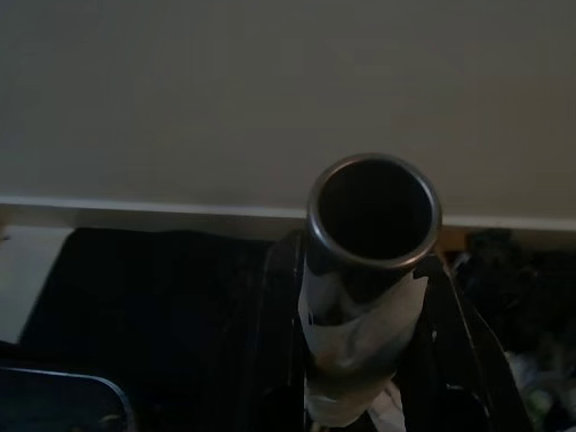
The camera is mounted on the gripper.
Along the camera's viewing axis, the surface at [377, 0] is 11.6 inches out.
Along the camera's viewing axis, the surface at [327, 346] is 2.8 inches out.
Along the camera's viewing axis, the surface at [349, 32] is 12.5 inches out.
Along the camera's viewing axis, the surface at [508, 223] is 18.9 inches out.
